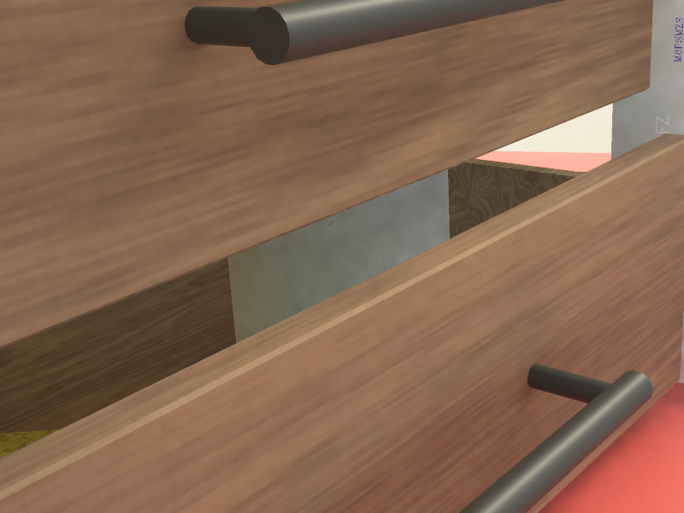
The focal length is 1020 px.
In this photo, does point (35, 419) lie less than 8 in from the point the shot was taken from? No
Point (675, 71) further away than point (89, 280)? Yes
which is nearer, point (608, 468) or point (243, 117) Point (243, 117)
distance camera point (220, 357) Approximately 8.8 in
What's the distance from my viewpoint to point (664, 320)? Approximately 15.9 in
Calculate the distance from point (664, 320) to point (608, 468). Approximately 2.5 in
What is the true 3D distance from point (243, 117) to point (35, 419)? Approximately 9.6 in
